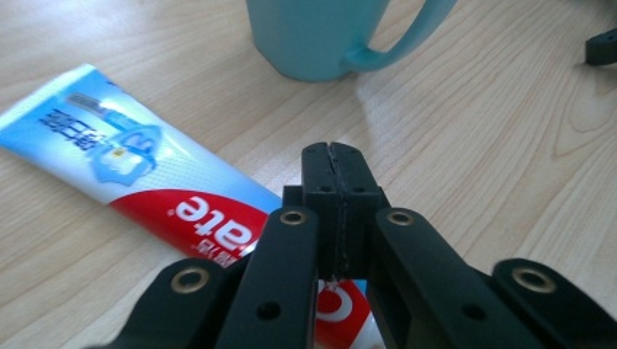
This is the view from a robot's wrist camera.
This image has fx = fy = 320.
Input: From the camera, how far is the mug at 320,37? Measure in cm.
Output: 15.7 centimetres.
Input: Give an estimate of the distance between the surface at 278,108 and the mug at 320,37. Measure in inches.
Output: 1.7 inches.
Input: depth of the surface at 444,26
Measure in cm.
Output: 22.5 centimetres.
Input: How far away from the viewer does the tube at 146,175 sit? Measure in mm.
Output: 124 millimetres.
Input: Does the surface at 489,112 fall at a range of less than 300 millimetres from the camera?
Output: Yes.
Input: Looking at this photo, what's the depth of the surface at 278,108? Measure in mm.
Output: 179 millimetres.
